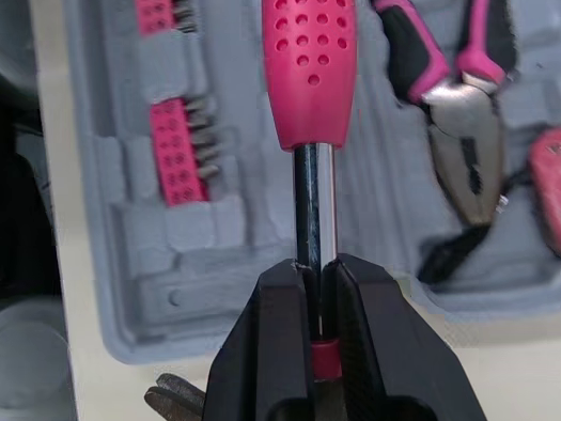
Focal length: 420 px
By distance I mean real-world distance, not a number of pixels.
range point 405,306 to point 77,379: 6.9 inches
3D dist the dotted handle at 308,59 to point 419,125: 3.3 inches
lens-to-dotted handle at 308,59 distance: 3.8 inches
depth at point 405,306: 2.8 inches
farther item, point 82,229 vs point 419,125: point 82,229
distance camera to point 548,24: 6.5 inches
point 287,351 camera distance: 2.5 inches
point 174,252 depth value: 7.3 inches
